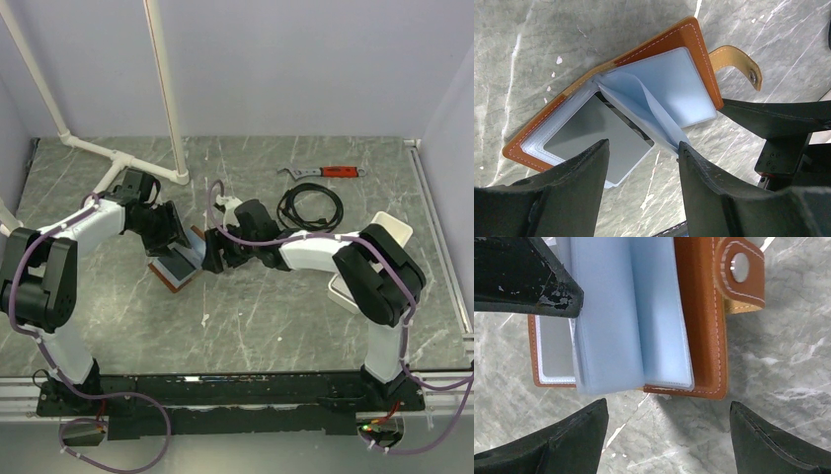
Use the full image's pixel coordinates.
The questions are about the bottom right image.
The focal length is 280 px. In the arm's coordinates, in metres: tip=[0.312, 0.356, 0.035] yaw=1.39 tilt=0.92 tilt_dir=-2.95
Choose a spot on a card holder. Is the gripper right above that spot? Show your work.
Card holder: at (702, 310)
Going straight down, the gripper lands at: (683, 402)
Gap right in the picture ≈ 0.024 m
Gap up in the picture ≈ 0.048 m
Picture right, in the arm's axes = (cos(yaw), sin(yaw)) = (cos(1.39), sin(1.39)) = (0.180, 0.984)
Picture up, in the arm's axes = (-sin(yaw), cos(yaw)) = (-0.984, 0.180)
Move = gap right × picture right + gap up × picture up = 0.024 × (0.180, 0.984) + 0.048 × (-0.984, 0.180) = (-0.043, 0.032) m
New position = tip + move = (0.312, 0.356) + (-0.043, 0.032) = (0.269, 0.388) m
Distance to move = √((-0.043)² + 0.032²) = 0.054 m
Lined up (within 0.02 m)? 0.054 ≥ 0.02, so no
